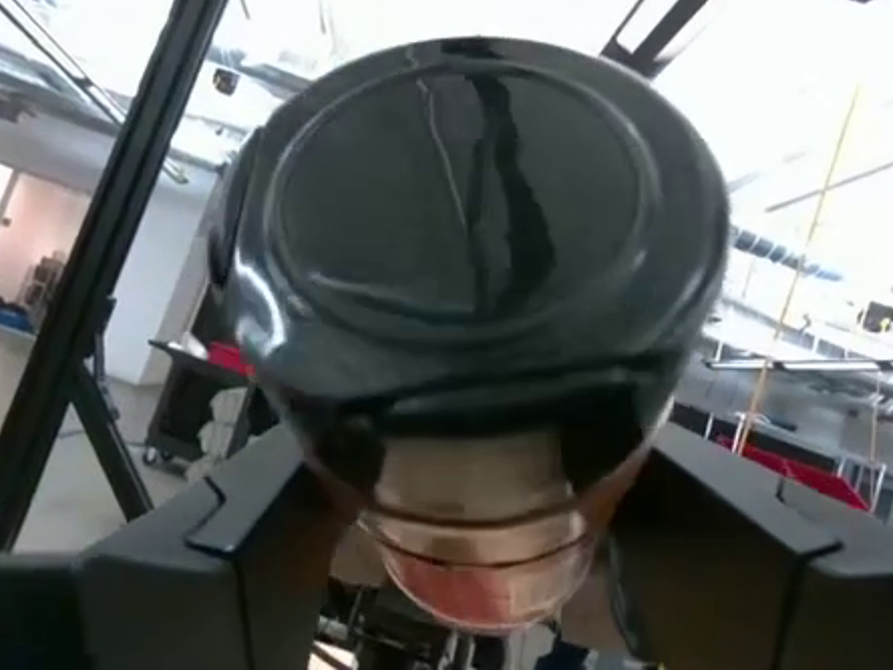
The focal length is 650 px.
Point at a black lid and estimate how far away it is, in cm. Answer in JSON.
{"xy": [471, 210], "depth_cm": 6.5}
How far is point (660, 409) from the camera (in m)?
0.062
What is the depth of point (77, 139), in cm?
499.0
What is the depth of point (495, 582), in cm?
8.3
